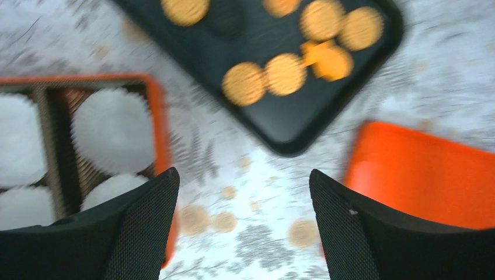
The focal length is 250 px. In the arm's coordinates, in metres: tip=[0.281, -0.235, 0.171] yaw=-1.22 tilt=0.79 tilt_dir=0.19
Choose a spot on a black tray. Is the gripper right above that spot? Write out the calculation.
Black tray: pixel (288, 119)
Where the gripper would land: (226, 145)
Error right in the picture ≈ 0.078 m
Error up in the picture ≈ 0.031 m
Picture right, in the arm's axes = (cos(yaw), sin(yaw)) = (cos(-1.22), sin(-1.22)) = (0.344, -0.939)
Picture up, in the arm's axes = (-sin(yaw), cos(yaw)) = (0.939, 0.344)
Move = error right · picture right + error up · picture up = 0.078 · (0.344, -0.939) + 0.031 · (0.939, 0.344) = (0.056, -0.063) m
New position = tip + move = (0.281, -0.235) + (0.056, -0.063) = (0.337, -0.298) m
Distance to move = √(0.056² + (-0.063)²) = 0.084 m
Lined up (within 0.02 m)? 0.084 ≥ 0.02, so no
